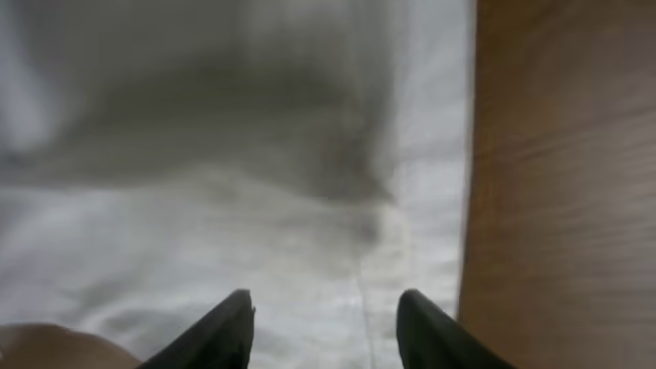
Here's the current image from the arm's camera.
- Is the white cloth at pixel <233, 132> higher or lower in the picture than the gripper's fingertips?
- higher
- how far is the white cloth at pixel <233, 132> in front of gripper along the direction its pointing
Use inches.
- 1.7 inches
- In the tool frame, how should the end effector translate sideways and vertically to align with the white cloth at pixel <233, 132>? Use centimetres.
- left 3.3 centimetres / up 3.8 centimetres
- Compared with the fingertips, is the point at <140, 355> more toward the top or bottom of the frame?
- bottom
